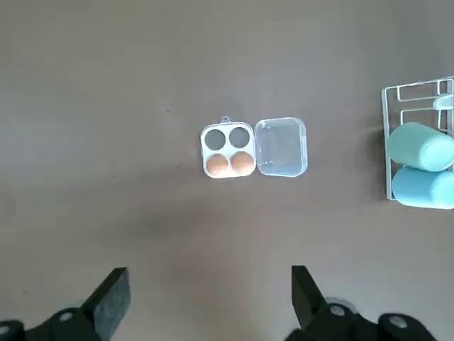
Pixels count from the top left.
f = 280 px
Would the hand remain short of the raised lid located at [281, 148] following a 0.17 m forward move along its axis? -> yes
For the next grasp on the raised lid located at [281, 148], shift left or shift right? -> right
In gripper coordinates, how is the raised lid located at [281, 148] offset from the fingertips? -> right 0.107 m, up 0.057 m and forward 0.366 m
